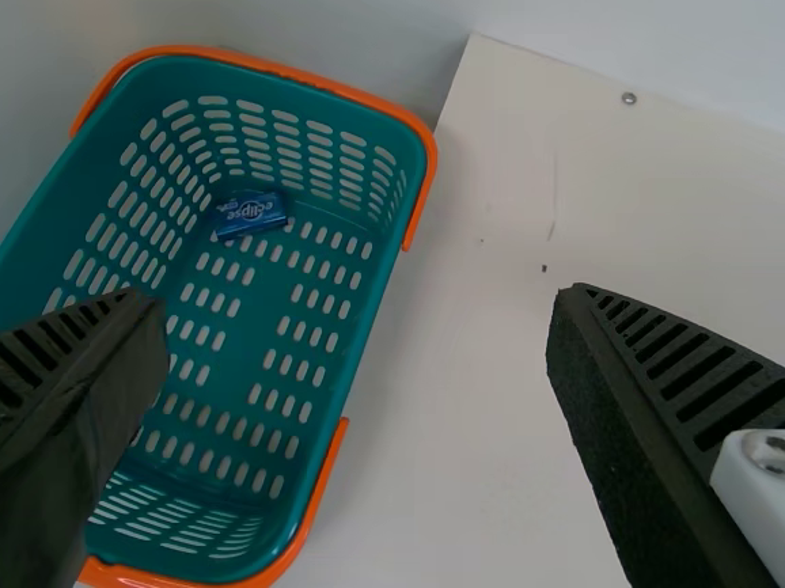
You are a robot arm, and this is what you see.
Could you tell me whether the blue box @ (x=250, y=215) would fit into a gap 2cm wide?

No

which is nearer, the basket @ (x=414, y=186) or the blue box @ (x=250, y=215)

The basket

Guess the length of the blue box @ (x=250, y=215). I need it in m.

0.075m

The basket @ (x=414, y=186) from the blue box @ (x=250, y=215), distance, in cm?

25.0cm

